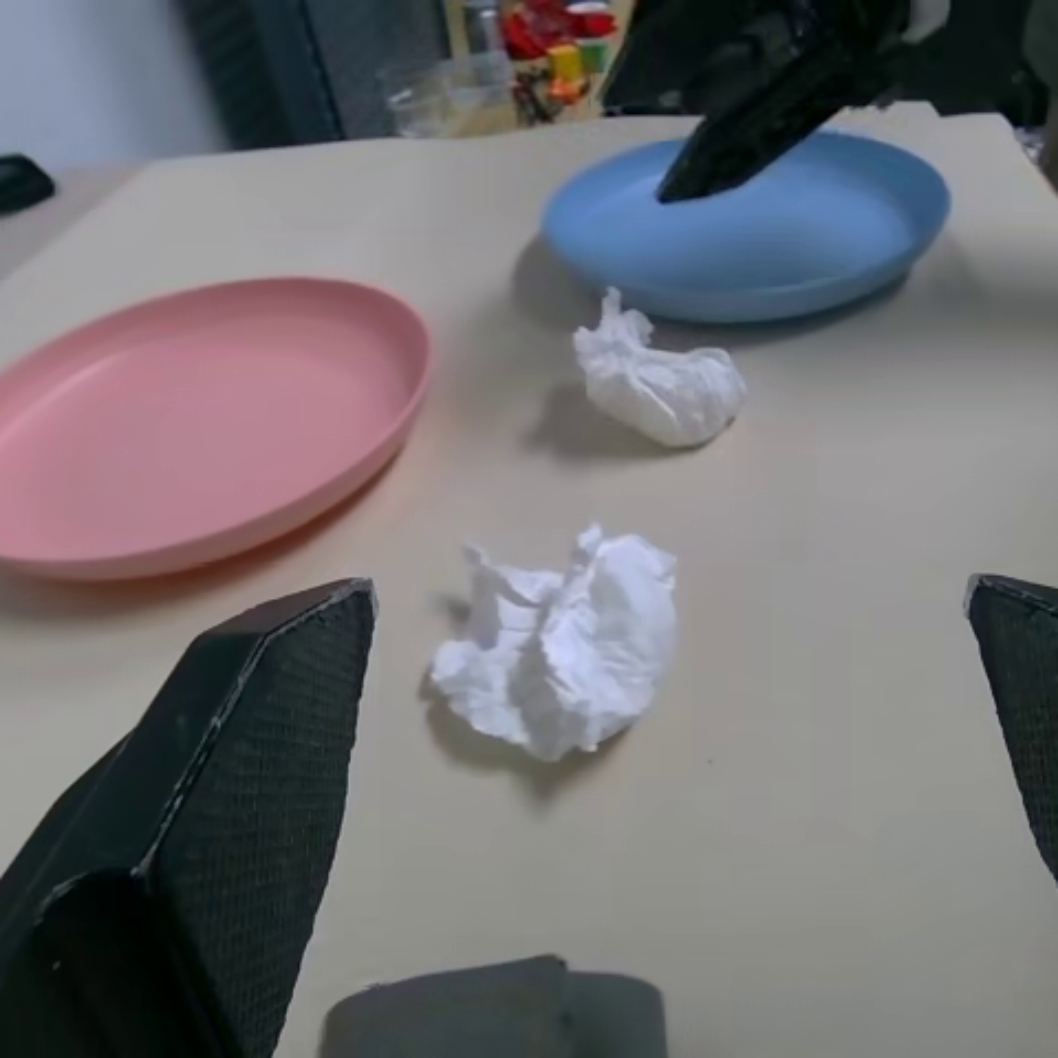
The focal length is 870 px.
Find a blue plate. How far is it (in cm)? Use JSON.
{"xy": [838, 219], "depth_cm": 44.0}
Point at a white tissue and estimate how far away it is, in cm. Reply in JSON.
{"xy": [558, 660], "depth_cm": 21.8}
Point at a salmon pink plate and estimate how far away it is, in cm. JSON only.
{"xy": [234, 417], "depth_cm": 35.7}
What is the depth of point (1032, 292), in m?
0.373
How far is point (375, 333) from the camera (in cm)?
38.1
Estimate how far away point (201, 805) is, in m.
0.061
